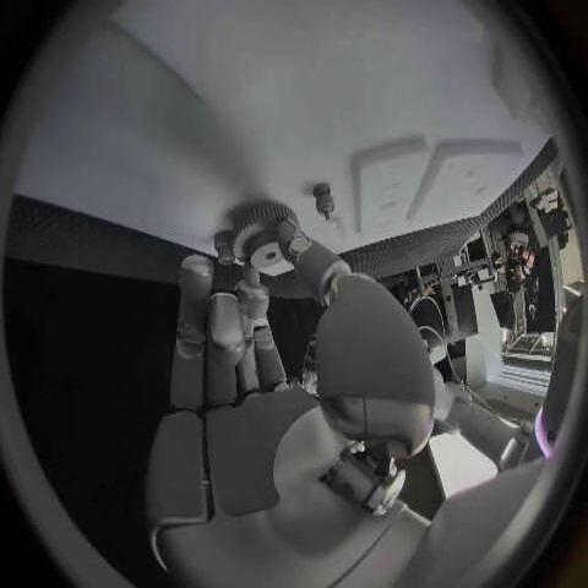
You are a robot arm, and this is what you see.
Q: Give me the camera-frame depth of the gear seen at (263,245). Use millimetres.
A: 124 mm
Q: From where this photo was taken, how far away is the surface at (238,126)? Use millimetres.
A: 60 mm
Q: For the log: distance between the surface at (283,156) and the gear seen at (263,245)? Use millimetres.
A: 56 mm
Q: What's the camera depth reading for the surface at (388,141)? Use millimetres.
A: 72 mm
